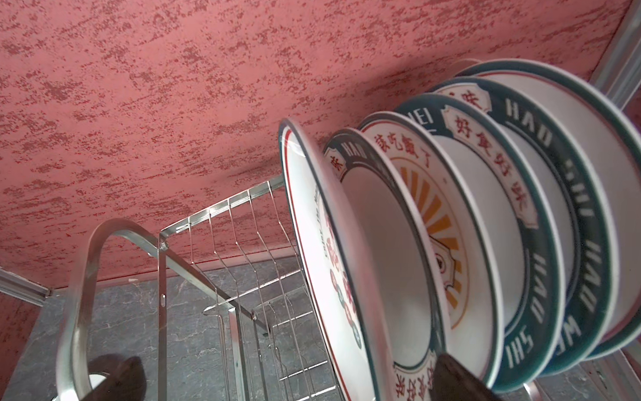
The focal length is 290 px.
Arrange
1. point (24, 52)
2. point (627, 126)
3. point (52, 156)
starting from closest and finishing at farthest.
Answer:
point (627, 126) < point (24, 52) < point (52, 156)

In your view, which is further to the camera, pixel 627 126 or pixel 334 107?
pixel 334 107

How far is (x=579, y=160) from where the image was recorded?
137 mm

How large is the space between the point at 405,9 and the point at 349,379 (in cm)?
32.7

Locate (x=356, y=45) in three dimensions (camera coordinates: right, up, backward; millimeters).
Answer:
(37, 159, -336)

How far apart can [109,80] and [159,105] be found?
5.8cm

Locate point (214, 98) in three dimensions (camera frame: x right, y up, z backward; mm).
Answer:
(-135, 118, -356)

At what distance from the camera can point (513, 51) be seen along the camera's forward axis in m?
0.373

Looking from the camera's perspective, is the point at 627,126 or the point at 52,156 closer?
the point at 627,126

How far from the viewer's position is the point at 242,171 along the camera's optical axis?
457 millimetres

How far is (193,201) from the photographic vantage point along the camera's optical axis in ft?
1.645

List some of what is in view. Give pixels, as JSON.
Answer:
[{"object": "plates", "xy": [404, 244]}]

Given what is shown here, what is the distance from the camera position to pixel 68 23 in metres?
0.269

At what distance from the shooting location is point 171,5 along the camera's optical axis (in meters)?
0.274

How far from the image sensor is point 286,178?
25.8 cm

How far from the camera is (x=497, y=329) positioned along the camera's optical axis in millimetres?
133

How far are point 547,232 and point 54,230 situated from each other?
29.14 inches

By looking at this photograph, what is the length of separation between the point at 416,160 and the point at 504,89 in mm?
53
